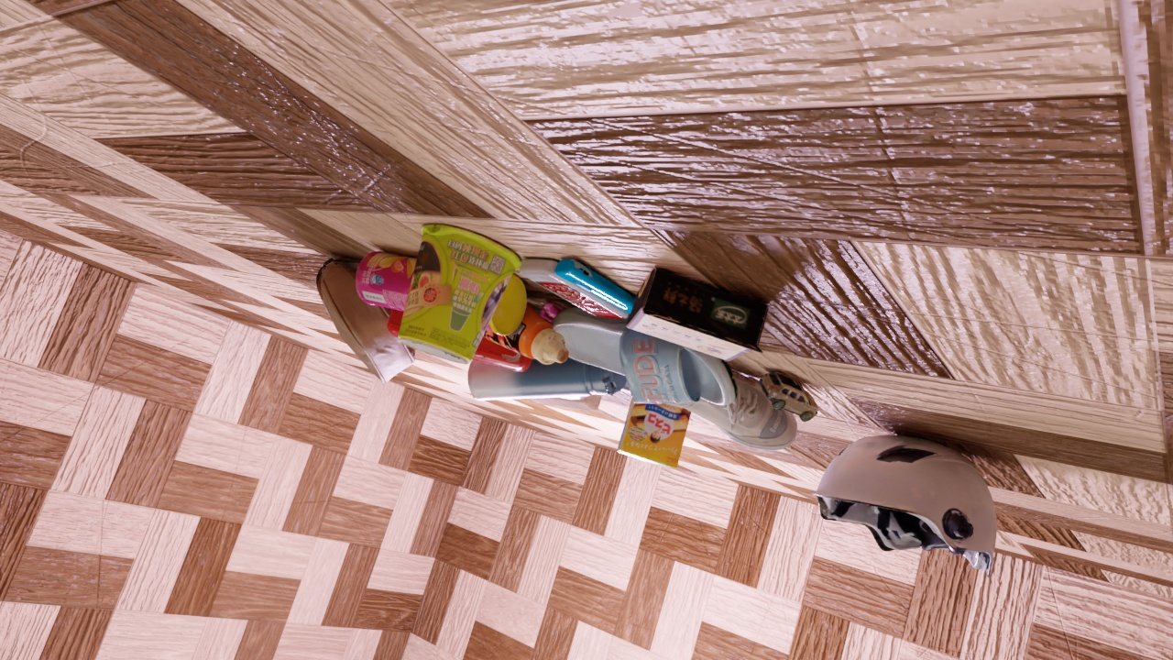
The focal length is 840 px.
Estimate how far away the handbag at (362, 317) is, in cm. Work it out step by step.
Edges: (325, 262), (396, 375)
Actual size parallel to the image plane: about 19.3 cm
Size in the image = sqrt((396 - 325)^2 + (375 - 262)^2) = 133 px
Depth = focal length * actual size / size in the image = 840 * 19.3 / 133 = 121.9 cm
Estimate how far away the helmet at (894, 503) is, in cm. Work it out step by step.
Edges: (814, 493), (997, 531)
Actual size parallel to the image plane: about 25.8 cm
Size in the image = sqrt((997 - 814)^2 + (531 - 493)^2) = 187 px
Depth = focal length * actual size / size in the image = 840 * 25.8 / 187 = 115.9 cm
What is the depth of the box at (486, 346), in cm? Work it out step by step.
Edges: (387, 321), (531, 362)
Actual size parallel to the image plane: about 20.3 cm
Size in the image = sqrt((531 - 387)^2 + (362 - 321)^2) = 150 px
Depth = focal length * actual size / size in the image = 840 * 20.3 / 150 = 113.7 cm
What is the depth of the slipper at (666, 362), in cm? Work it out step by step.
Edges: (552, 325), (735, 398)
Actual size parallel to the image plane: about 22.7 cm
Size in the image = sqrt((735 - 552)^2 + (398 - 325)^2) = 197 px
Depth = focal length * actual size / size in the image = 840 * 22.7 / 197 = 96.8 cm
